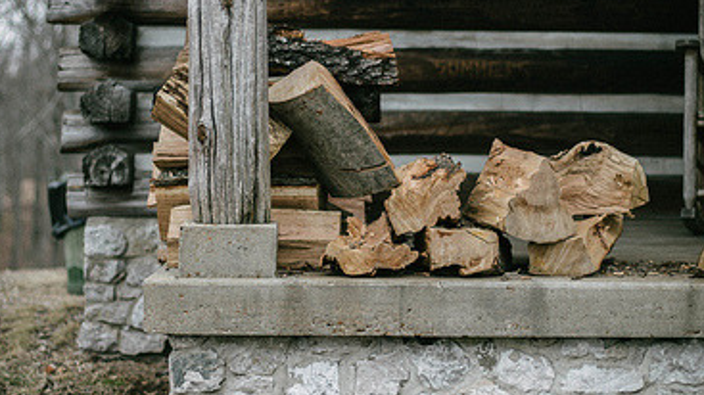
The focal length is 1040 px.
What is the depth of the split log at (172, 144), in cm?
357.2
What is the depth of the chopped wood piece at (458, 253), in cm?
329.7
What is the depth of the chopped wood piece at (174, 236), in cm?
349.6
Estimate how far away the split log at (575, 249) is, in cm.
335.2
